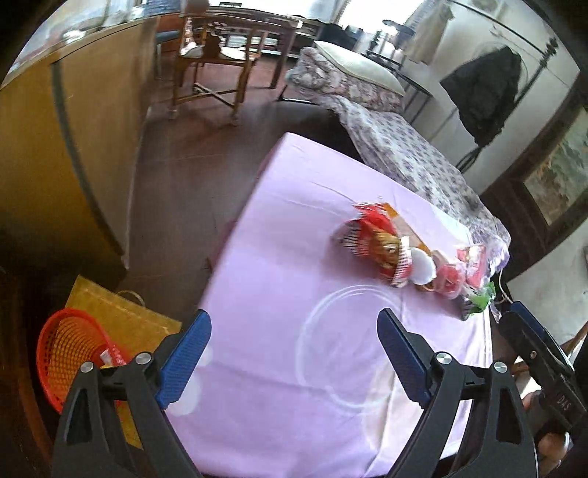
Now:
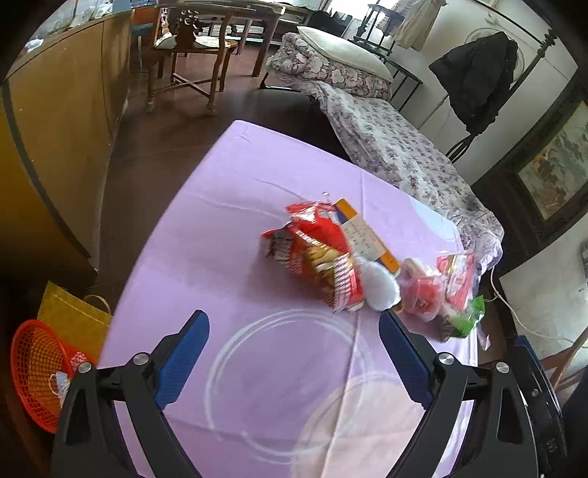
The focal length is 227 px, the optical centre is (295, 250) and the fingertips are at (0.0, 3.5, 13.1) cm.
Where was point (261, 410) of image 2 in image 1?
[340, 366]
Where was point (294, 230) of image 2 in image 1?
[365, 221]
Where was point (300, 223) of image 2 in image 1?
[368, 216]
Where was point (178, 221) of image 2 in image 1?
[261, 214]
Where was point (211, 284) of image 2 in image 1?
[295, 263]
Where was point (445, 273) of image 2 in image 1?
[464, 260]
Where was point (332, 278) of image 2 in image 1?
[396, 255]
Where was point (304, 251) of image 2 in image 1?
[371, 237]
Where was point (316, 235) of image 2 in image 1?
[379, 225]
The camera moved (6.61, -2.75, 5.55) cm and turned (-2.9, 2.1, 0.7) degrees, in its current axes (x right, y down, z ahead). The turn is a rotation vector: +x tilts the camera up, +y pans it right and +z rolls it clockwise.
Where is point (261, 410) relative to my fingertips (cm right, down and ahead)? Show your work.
In image 1: (340, 366)
Lens distortion: too large to triangulate
Depth by eye ≈ 15.0 cm
Right of the camera ≈ -2.7 cm
Down from the camera ≈ 13.0 cm
Offset = (right, down, depth) − fingertips = (-2.7, 13.0, 15.0) − (0.0, 3.5, 13.1) = (-2.7, 9.5, 1.9) cm
Between the fingers? no
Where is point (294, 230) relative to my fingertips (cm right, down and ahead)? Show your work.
In image 1: (365, 221)
Lens distortion: small
With the camera's turn undone = (365, 221) rotated by (2.9, -2.1, -0.7) degrees = (356, 209)
Shift in x = 356 − 294 = 62 px
Pixels from centre = 356 − 295 = 61 px
Depth = (focal length × move right − pixels from centre × move ahead) ÷ shift = (227 × 6.61 − 61 × 5.55) ÷ 62 = (1500.47 − 338.55) ÷ 62 = 1161.92 ÷ 62 = 18.7 cm
Right of the camera = (x − centre x) × depth ÷ focal length = (294 − 295) × 18.7 ÷ 227 = -0.1 cm
Down from the camera = (y − centre y) × depth ÷ focal length = (230 − 250) × 18.7 ÷ 227 = -1.6 cm
Offset = (right, down, depth) − fingertips = (-0.1, -1.6, 18.7) − (0.0, 3.5, 13.1) = (-0.1, -5.1, 5.6) cm
Between the fingers? no
